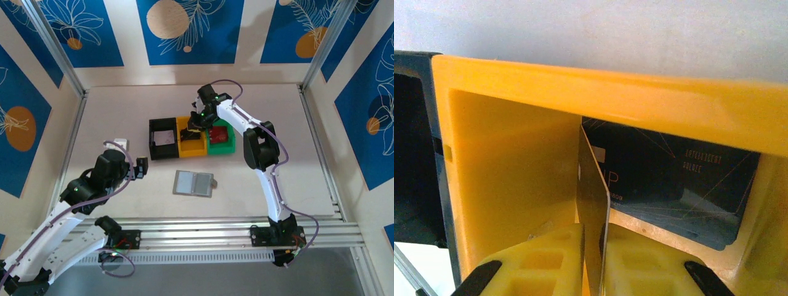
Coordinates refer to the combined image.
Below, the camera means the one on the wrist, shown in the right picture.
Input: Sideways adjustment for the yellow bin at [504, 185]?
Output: 0.040 m to the left
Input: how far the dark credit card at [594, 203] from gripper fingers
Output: 0.013 m
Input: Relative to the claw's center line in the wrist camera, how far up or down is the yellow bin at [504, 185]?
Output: 0.008 m up
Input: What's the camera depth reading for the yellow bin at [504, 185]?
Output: 0.109 m
